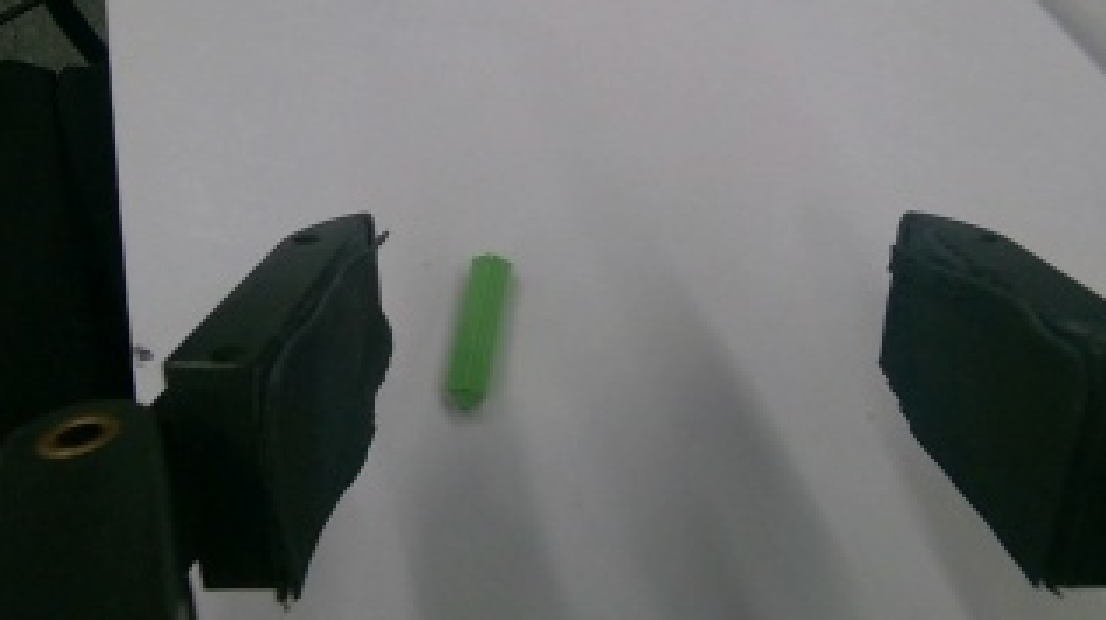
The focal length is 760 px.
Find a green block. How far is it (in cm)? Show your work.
Position in the image: (477, 345)
Opposite edges: (463, 408), (493, 256)
Span in the image = √((493 - 463)² + (408 - 256)²) = 155 px
Actual span ≈ 2.6 cm
Depth = focal length · actual span / span in the image = 760 · 2.6 / 155 = 12.7 cm
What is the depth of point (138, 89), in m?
0.154
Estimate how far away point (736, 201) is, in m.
0.144
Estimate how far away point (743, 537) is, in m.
0.113
